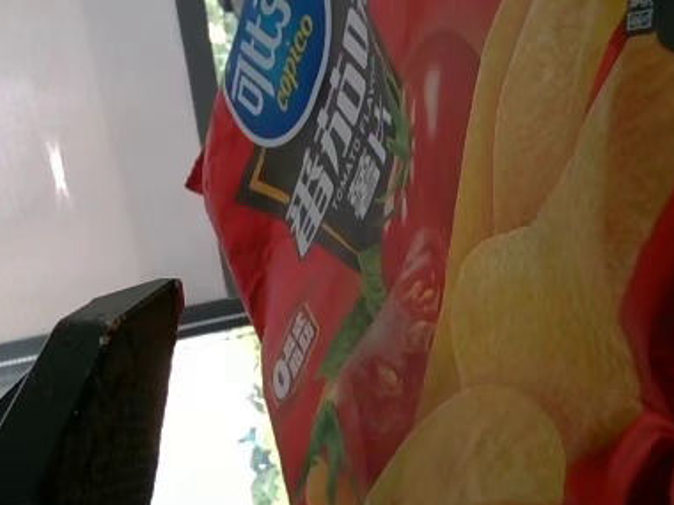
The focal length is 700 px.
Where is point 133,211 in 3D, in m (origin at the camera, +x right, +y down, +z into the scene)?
(-0.262, -0.053, 0.893)

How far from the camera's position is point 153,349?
0.088 meters

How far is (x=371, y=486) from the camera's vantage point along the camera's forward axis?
119 millimetres

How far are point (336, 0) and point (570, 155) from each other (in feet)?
0.299

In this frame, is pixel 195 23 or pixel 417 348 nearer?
pixel 417 348

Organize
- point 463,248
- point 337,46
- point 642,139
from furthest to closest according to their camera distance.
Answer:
1. point 337,46
2. point 463,248
3. point 642,139

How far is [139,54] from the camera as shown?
2.630 ft

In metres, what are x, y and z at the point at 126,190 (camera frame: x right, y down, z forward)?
(-0.267, -0.079, 0.879)

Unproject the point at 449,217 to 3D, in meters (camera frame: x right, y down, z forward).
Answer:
(0.016, -0.005, 0.103)

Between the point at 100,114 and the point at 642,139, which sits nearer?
the point at 642,139

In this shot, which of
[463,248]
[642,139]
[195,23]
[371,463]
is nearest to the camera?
[642,139]

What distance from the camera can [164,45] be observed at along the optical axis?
80.2cm

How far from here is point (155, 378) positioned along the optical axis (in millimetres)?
88

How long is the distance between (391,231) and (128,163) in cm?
79.1

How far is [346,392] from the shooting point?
13.6cm

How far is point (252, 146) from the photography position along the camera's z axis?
191 mm

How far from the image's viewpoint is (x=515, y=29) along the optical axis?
0.083 meters

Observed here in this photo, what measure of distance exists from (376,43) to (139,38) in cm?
73.2

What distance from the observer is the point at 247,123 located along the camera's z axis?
192mm

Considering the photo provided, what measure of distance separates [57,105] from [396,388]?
79.8cm

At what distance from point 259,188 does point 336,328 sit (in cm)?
5.7

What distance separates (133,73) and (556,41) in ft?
2.638

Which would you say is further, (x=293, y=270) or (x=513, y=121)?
(x=293, y=270)
